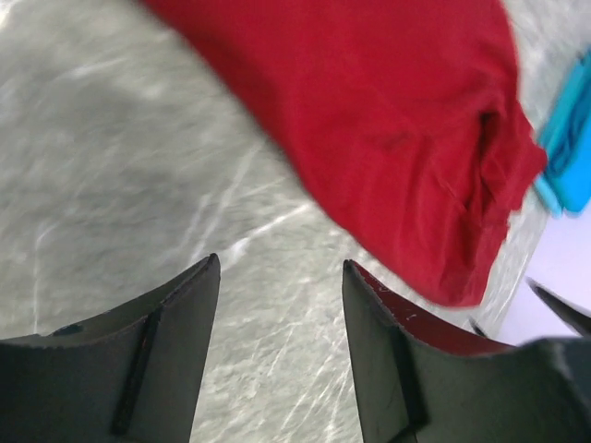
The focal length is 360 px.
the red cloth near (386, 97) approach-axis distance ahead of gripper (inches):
6.2
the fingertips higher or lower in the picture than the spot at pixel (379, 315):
higher
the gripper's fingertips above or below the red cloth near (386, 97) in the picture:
below
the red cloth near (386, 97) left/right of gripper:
right
